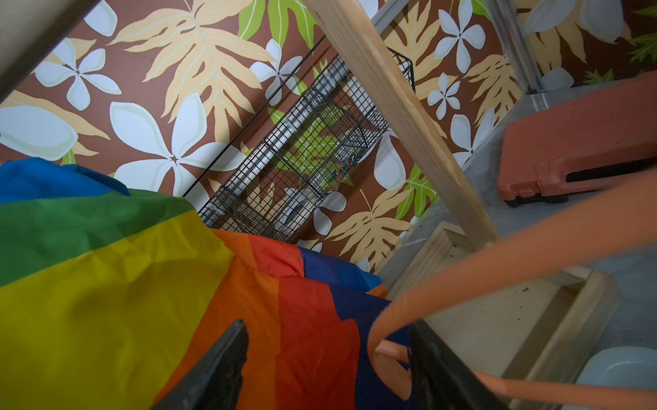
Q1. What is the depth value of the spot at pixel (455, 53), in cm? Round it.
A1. Depth: 55 centimetres.

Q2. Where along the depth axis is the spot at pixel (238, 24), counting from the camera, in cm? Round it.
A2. Approximately 40 centimetres.

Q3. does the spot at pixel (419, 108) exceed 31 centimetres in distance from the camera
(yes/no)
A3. no

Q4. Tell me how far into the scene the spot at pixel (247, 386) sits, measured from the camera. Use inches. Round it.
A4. 7 inches.

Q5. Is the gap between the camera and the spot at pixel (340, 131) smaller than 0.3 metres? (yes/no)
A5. no

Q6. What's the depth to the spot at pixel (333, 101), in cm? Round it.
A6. 48 centimetres.

